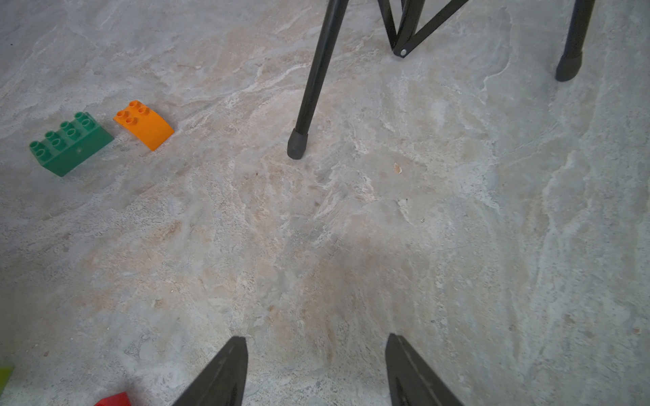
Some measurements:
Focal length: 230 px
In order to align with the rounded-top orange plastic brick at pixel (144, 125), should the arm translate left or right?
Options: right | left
left

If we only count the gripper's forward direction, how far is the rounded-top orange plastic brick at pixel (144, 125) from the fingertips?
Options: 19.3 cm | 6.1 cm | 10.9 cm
19.3 cm

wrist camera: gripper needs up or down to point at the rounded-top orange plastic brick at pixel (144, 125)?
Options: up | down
up

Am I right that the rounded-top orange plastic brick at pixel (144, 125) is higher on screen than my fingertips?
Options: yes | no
yes

